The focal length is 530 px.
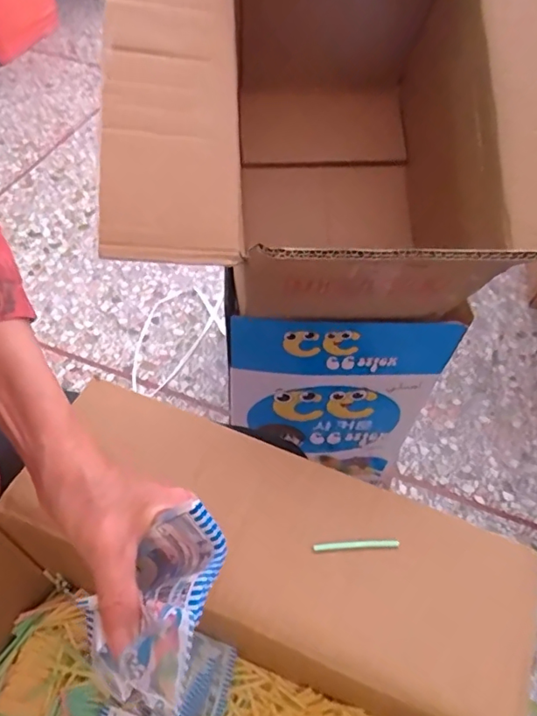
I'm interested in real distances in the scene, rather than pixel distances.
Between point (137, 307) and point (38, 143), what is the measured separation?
82.9cm

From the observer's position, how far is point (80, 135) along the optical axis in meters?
1.775

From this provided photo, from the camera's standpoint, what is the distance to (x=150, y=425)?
0.434 m

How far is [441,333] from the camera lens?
686 mm

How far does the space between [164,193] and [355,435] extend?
56.0 centimetres

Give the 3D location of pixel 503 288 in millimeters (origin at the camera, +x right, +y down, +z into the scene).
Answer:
(630, -186, 1420)

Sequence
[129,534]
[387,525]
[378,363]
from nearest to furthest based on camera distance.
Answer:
1. [129,534]
2. [387,525]
3. [378,363]

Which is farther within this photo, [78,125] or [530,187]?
[78,125]

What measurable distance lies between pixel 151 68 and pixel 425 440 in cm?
90.6

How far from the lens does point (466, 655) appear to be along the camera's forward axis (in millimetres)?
344

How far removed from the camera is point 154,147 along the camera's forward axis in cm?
48.8

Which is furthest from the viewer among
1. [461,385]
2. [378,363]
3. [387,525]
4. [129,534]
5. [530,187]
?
[461,385]

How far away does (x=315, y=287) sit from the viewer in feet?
1.785

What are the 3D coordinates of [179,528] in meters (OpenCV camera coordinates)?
(-0.048, 0.093, 0.288)

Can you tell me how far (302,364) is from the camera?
0.731 meters

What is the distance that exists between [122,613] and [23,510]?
161mm

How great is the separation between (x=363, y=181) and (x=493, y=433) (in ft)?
2.160

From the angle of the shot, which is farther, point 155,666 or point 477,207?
point 477,207

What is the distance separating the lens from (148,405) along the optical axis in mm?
445

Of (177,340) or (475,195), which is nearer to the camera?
(475,195)

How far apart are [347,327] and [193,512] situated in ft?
1.432

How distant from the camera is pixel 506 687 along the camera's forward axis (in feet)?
1.088

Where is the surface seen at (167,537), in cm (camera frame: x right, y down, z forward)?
(-5.7, 10.1, 29.9)
